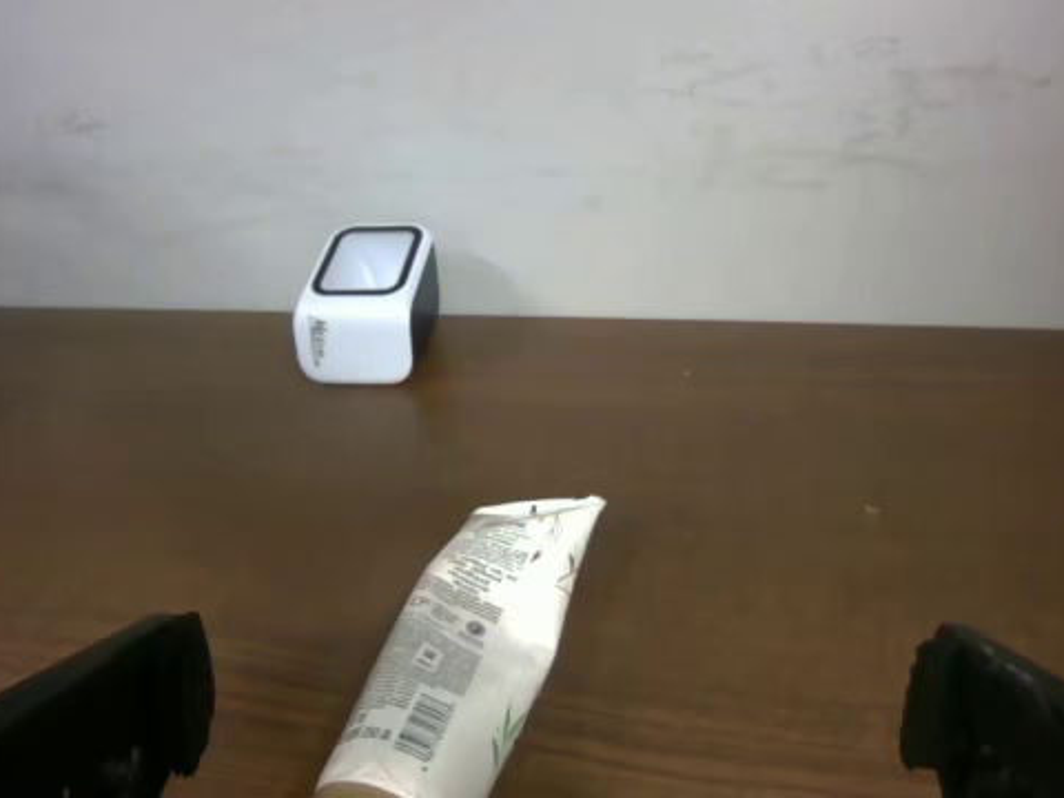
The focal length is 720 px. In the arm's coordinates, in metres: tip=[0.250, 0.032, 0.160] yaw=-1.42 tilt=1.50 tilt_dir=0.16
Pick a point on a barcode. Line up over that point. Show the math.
Barcode: at (428, 719)
Where the gripper would land: below the image
Gap right in the image ≈ -0.048 m
Gap up in the image ≈ 0.090 m
Image right, in the arm's axes = (cos(yaw), sin(yaw)) = (cos(-1.42), sin(-1.42)) = (0.150, -0.989)
Image up, in the arm's axes = (-sin(yaw), cos(yaw)) = (0.989, 0.150)
Move = gap right * image right + gap up * image up = -0.048 * (0.150, -0.989) + 0.090 * (0.989, 0.150) = (0.082, 0.061) m
New position = tip + move = (0.250, 0.032) + (0.082, 0.061) = (0.332, 0.093) m
Distance to move = sqrt(0.082^2 + 0.061^2) = 0.102 m
Lined up before moving (within 0.02 m)? 0.102 >= 0.02, so no
